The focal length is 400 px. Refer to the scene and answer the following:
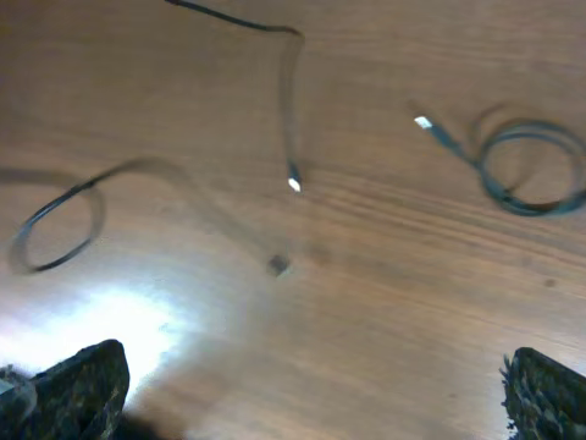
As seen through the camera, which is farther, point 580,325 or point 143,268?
point 143,268

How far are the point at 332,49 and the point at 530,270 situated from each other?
11.83 inches

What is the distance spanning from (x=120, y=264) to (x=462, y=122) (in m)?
0.439

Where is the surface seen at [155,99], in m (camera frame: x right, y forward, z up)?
(-0.172, 0.511, 0.152)

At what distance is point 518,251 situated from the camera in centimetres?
35.2

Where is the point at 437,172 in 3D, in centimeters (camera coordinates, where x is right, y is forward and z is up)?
(14.3, 38.1, 4.6)

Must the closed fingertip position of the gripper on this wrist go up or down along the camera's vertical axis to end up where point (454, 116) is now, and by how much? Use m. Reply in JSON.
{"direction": "up", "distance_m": 0.136}

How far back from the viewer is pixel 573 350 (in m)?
0.332

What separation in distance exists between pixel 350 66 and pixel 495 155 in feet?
0.572

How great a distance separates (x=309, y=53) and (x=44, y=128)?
39.9 centimetres

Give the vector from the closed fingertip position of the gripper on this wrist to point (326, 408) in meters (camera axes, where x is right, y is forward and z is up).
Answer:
(0.029, 0.320, -0.164)

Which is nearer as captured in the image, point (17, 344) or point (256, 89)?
point (256, 89)

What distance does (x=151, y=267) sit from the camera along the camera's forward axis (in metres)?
0.504

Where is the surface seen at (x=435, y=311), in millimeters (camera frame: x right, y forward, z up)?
(139, 377, -89)

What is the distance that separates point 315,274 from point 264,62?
9.71 inches

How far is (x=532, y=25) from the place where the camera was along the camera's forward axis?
354 mm

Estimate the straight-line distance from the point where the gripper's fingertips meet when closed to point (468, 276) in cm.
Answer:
31.7

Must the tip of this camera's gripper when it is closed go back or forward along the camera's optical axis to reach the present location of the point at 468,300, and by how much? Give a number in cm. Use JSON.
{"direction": "forward", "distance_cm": 27.2}

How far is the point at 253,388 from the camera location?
17.60 inches

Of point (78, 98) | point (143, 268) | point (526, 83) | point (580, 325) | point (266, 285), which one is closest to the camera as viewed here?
point (580, 325)

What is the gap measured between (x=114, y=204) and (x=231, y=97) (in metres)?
0.210

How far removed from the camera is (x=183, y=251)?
1.600 ft

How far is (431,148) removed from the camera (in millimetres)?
384

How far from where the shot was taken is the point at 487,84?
367 mm

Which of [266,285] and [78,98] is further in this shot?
[78,98]

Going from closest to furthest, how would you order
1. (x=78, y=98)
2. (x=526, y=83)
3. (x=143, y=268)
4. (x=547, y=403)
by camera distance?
(x=547, y=403), (x=526, y=83), (x=143, y=268), (x=78, y=98)

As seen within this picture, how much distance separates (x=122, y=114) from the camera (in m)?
0.530
